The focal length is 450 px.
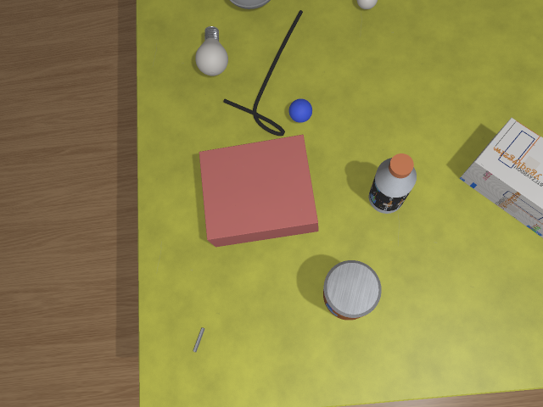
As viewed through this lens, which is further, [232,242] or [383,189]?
[232,242]

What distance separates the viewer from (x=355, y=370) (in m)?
0.65

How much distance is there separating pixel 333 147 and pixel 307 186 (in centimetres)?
11.5

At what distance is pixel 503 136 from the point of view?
647 millimetres

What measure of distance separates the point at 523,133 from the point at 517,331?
28.6 cm

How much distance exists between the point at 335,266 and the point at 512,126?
1.106ft

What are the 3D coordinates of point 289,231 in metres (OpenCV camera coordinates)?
(0.028, 0.044, 0.688)

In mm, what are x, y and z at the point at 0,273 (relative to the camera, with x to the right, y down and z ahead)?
(-862, 223, 1421)

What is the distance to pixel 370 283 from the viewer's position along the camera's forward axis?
0.57 meters

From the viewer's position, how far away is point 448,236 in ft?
2.26

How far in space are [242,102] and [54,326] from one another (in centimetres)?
99.4

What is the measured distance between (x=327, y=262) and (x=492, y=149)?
29.2cm

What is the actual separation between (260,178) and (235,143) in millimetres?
117

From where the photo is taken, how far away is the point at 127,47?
161.4cm

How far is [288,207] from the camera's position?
667 millimetres

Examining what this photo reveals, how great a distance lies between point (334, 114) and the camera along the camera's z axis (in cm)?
76.7

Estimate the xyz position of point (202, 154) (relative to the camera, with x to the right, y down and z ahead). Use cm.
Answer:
(-10.9, -7.7, 70.6)

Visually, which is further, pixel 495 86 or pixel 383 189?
pixel 495 86

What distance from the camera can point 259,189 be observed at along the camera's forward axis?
679 mm

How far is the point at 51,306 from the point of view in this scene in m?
1.37
